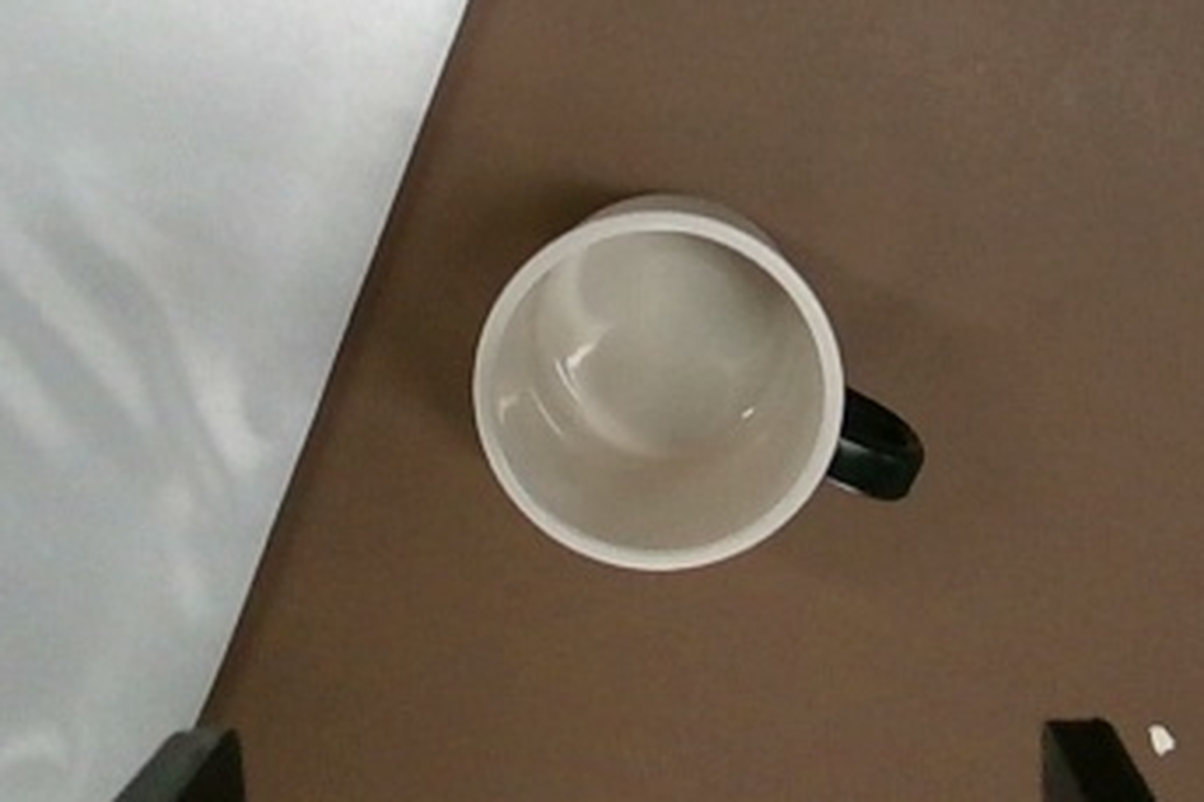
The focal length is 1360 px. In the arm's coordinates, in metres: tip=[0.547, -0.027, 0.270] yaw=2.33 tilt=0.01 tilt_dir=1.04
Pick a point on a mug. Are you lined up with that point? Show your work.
Mug: pixel (663, 401)
Spot straight below the gripper: (690, 329)
Gap right in the image ≈ -0.009 m
Gap up in the image ≈ -0.024 m
Image right, in the arm's axes = (cos(yaw), sin(yaw)) = (cos(2.33), sin(2.33)) = (-0.688, 0.725)
Image up, in the arm's axes = (-sin(yaw), cos(yaw)) = (-0.725, -0.688)
Move = gap right · image right + gap up · image up = -0.009 · (-0.688, 0.725) + (-0.024) · (-0.725, -0.688) = (0.024, 0.010) m
New position = tip + move = (0.547, -0.027) + (0.024, 0.010) = (0.571, -0.017) m
Distance to move = √(0.024² + 0.010²) = 0.026 m
Lined up (within 0.02 m)? 0.026 ≥ 0.02, so no
